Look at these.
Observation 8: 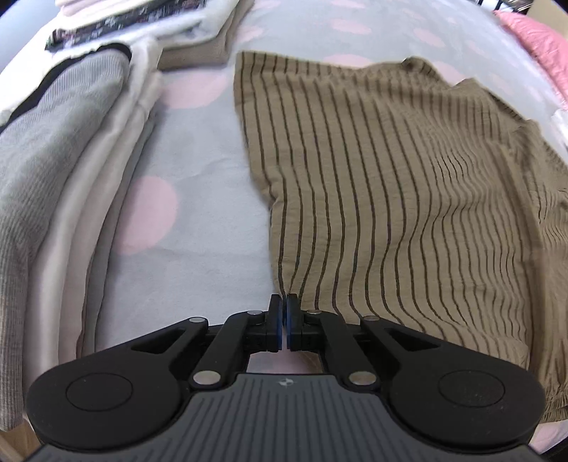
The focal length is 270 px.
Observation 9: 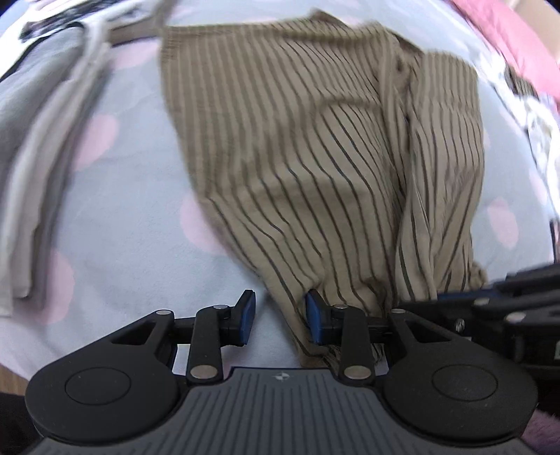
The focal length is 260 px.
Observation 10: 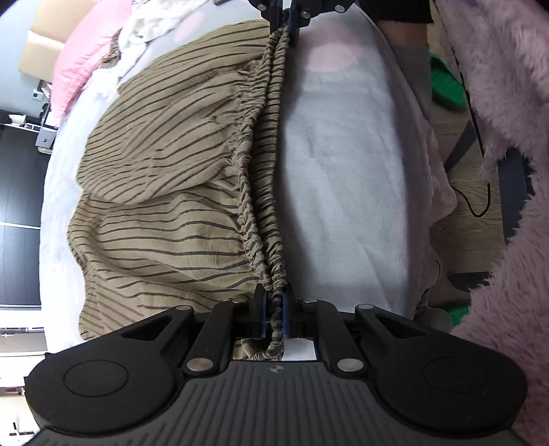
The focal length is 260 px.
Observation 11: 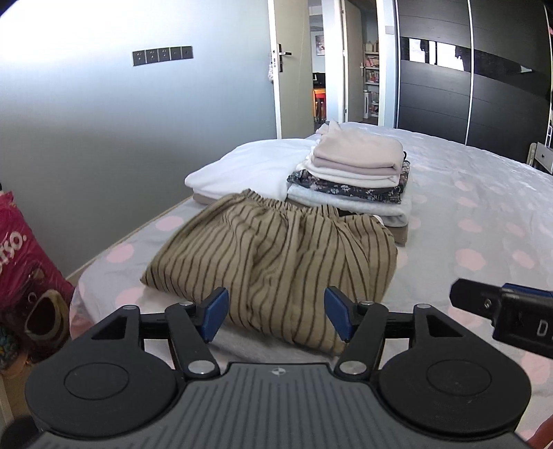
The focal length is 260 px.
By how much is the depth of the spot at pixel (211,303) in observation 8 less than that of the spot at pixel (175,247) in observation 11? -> 12.4 cm
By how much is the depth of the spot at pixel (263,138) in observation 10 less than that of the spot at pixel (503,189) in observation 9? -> 9.2 cm
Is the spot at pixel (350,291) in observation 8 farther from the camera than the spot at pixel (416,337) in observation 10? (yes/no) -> yes
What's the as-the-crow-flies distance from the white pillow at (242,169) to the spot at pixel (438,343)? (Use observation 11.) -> 58.8 cm
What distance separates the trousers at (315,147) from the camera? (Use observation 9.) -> 20.2 cm
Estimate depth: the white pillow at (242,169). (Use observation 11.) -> 60.4 cm
